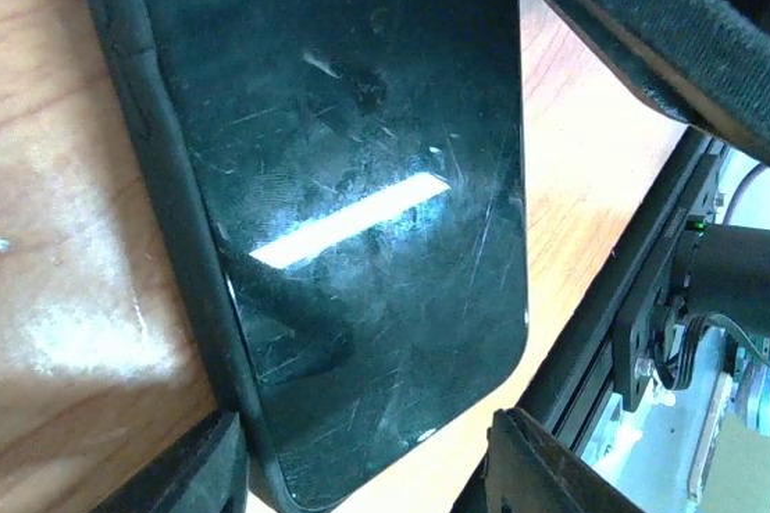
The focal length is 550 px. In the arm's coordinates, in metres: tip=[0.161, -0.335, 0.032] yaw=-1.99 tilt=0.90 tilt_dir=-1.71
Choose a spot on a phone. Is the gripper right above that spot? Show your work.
Phone: at (313, 61)
Where the gripper would land: (326, 423)
Error right in the image ≈ 0.011 m (measured in the arm's xy plane; from this camera angle, the point appears left of the landing spot)
Error up in the image ≈ 0.066 m
Image right, in the arm's axes = (cos(yaw), sin(yaw)) = (cos(-1.99), sin(-1.99)) = (-0.407, -0.913)
Image up, in the arm's axes = (-sin(yaw), cos(yaw)) = (0.913, -0.407)
Move = error right × image right + error up × image up = 0.011 × (-0.407, -0.913) + 0.066 × (0.913, -0.407) = (0.056, -0.037) m
Target = tip + move = (0.161, -0.335) + (0.056, -0.037) = (0.217, -0.372) m
Distance to move = √(0.056² + (-0.037)²) = 0.067 m
Lined up (within 0.02 m)? 0.067 ≥ 0.02, so no
